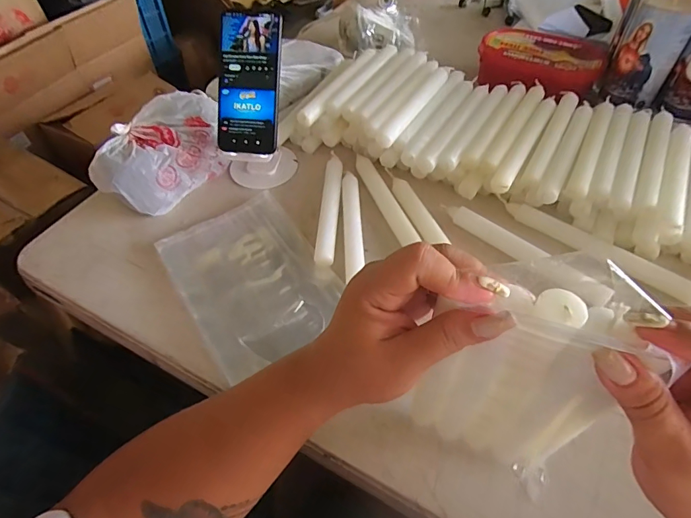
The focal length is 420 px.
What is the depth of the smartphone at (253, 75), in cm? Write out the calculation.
Edge pixels: (252, 11), (246, 155)
Real size across the line of sight ≈ 17.4 cm
Size in pixels = √((252 - 246)² + (155 - 11)²) = 144 px
Distance from the camera = focal length × real size / size in pixels = 420 × 17.4 / 144 = 50.7 cm
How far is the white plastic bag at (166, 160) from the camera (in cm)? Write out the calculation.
Edge pixels: (98, 189), (216, 103)
Real size across the line of sight ≈ 19.3 cm
Size in pixels = √((216 - 98)² + (189 - 103)²) = 146 px
Distance from the camera = focal length × real size / size in pixels = 420 × 19.3 / 146 = 55.5 cm
